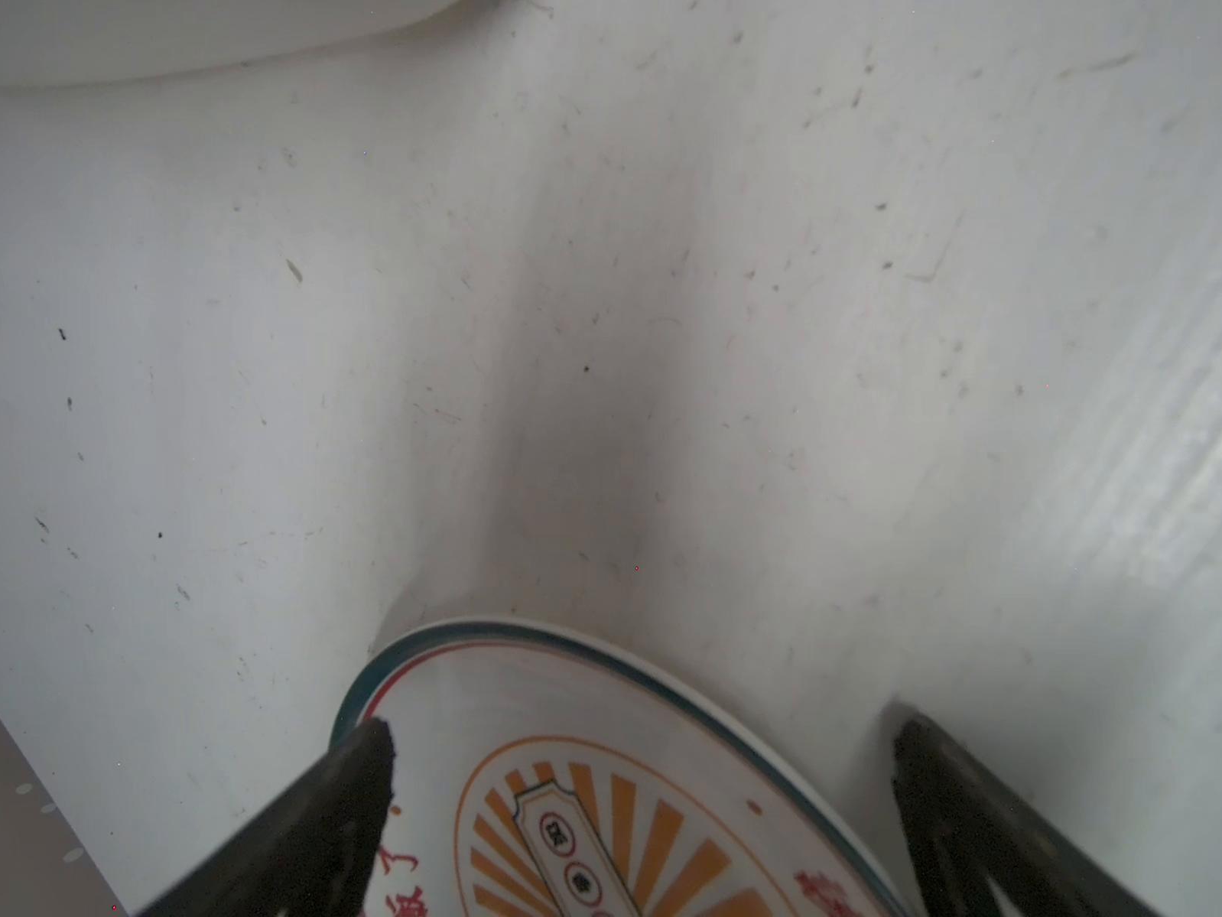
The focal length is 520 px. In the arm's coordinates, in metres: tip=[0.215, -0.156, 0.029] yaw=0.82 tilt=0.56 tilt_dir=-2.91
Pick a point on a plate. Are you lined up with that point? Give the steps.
Plate: pixel (586, 797)
Going straight down, the gripper lands at: (678, 686)
Offset right in the picture: about -0.024 m
Offset up in the picture: about -0.035 m
Picture right, in the arm's axes = (cos(yaw), sin(yaw)) = (cos(0.82), sin(0.82)) = (0.682, 0.731)
Picture up, in the arm's axes = (-sin(yaw), cos(yaw)) = (-0.731, 0.682)
Move = offset right * picture right + offset up * picture up = -0.024 * (0.682, 0.731) + (-0.035) * (-0.731, 0.682) = (0.009, -0.041) m
Goal = tip + move = (0.215, -0.156) + (0.009, -0.041) = (0.224, -0.197) m
Length of the move = sqrt(0.009^2 + (-0.041)^2) = 0.042 m
Lined up (within 0.02 m)? 0.042 >= 0.02, so no
